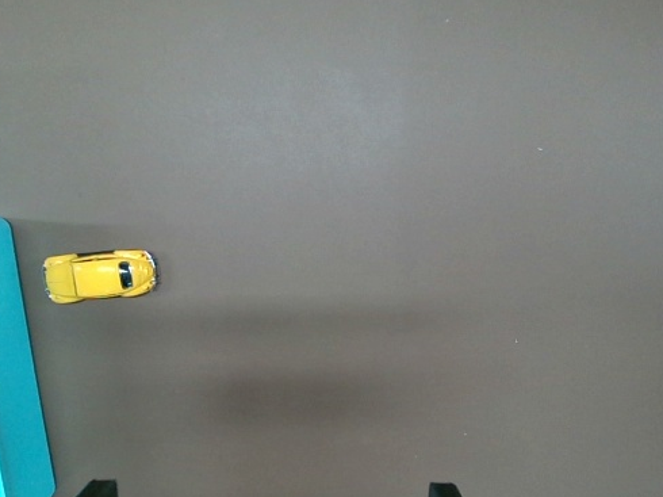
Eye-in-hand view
If I crop the image to keep only what lies left of the gripper, will the yellow car still be in the crop?
A) yes B) no
A) yes
Where would the yellow car land, bottom or top, once the image is given a quarter-turn counterclockwise?
A) bottom B) top
A) bottom
